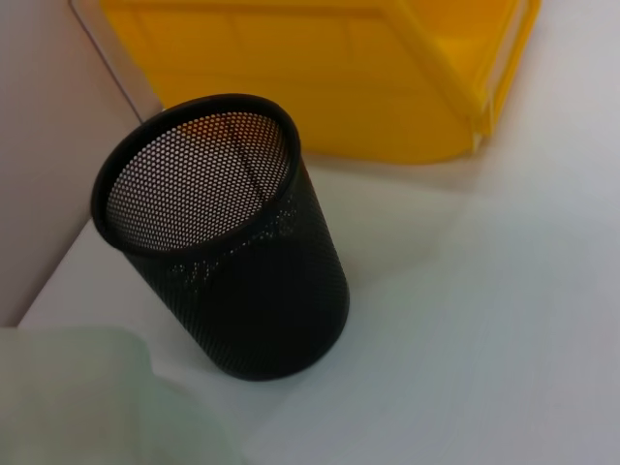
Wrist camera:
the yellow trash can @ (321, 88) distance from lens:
303 millimetres
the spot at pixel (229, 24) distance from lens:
290 millimetres
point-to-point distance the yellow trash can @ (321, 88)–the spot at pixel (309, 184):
91 millimetres
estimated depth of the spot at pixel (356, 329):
278 millimetres
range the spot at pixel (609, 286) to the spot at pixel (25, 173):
303 millimetres
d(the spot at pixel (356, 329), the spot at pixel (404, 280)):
35 millimetres
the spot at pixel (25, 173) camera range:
333 millimetres
